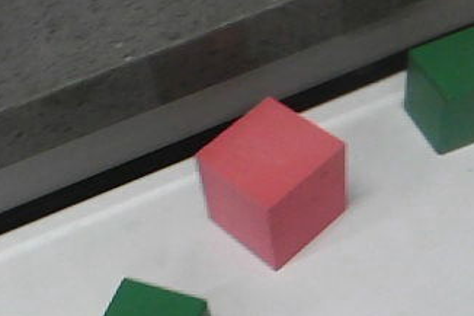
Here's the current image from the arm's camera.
Input: How wide must the gripper open to fit around the pink cube at pixel (272, 174)?
Output: I'd estimate 8.5 cm.
Input: Tell me the distance from the viewpoint to the pink cube at pixel (272, 174).
Output: 38.2 cm or so.
